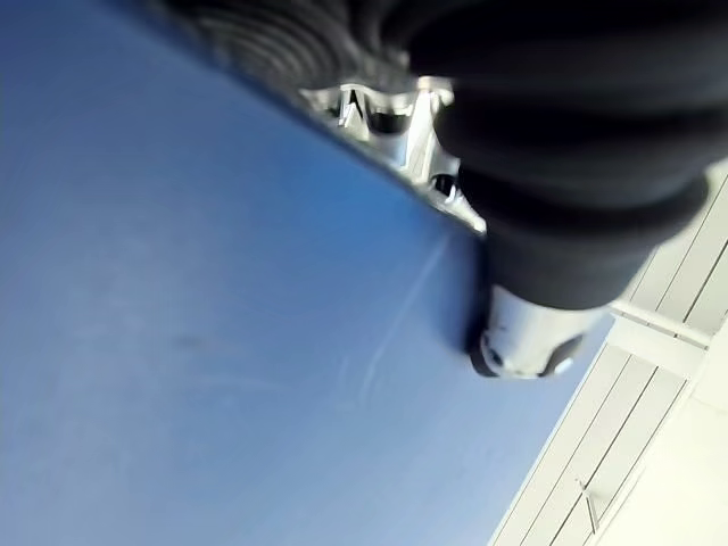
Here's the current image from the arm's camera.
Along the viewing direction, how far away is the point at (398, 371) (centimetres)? Roughly 7.9 centimetres.
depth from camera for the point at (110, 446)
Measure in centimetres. Somewhere near 5.2 centimetres.
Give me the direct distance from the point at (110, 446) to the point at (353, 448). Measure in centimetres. Straight line: 5.4 centimetres.
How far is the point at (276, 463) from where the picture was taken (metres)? It's 0.078 metres away.
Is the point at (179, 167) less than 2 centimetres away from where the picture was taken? No
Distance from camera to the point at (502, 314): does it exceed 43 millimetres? Yes
